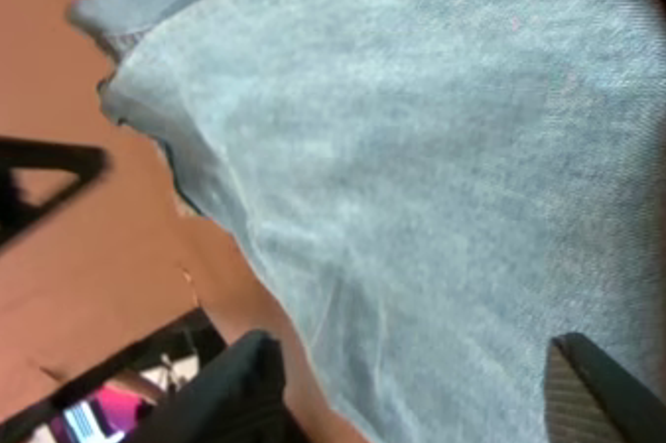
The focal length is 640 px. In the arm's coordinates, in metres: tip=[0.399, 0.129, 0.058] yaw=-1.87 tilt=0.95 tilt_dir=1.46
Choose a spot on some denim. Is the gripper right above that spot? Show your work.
Denim: at (375, 22)
Spot straight below the gripper: (651, 219)
Offset right in the image ≈ -0.089 m
Offset up in the image ≈ 0.010 m
Image right, in the arm's axes = (cos(yaw), sin(yaw)) = (cos(-1.87), sin(-1.87)) = (-0.295, -0.956)
Image up, in the arm's axes = (-sin(yaw), cos(yaw)) = (0.956, -0.295)
Move = offset right · image right + offset up · image up = -0.089 · (-0.295, -0.956) + 0.010 · (0.956, -0.295) = (0.036, 0.082) m
Goal = tip + move = (0.399, 0.129) + (0.036, 0.082) = (0.435, 0.211) m
Distance to move = √(0.036² + 0.082²) = 0.090 m
Lined up (within 0.02 m)? 0.090 ≥ 0.02, so no
